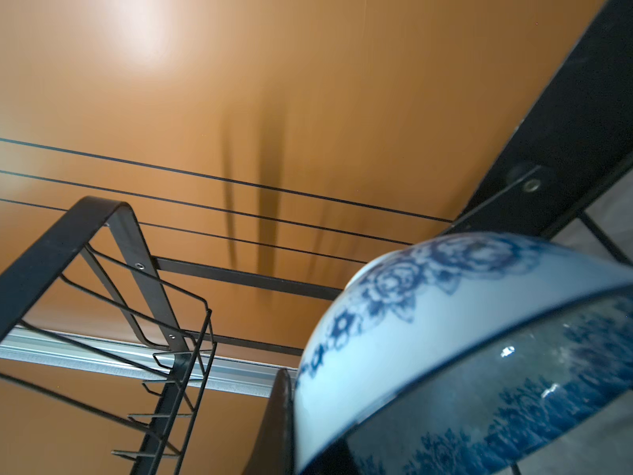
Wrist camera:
What's the range from the camera to the floral bowl at pixel x=444, y=329 in mm? Roughly is fine. Number only.
=> 55
What's the length of the vector from pixel x=80, y=42 to the floral bowl at pixel x=444, y=329 in mm? Roughly is fine. Number only.
=> 253
distance camera pixel x=356, y=256
Use mm. Roughly is fine. Number only.
=> 293
Please tell me the depth of pixel x=616, y=234 as seen from the camera. Use mm. Roughly is fine. Number only.
=> 113
Between pixel x=80, y=42 and pixel x=179, y=187, what's closest to the camera?
=> pixel x=80, y=42
Please tell me the depth of pixel x=328, y=200 as seen from the camera. Use mm. Roughly is fine. Number only.
=> 243
Let me know the depth of pixel x=364, y=183. Use mm. Roughly is fine. Number only.
=> 230
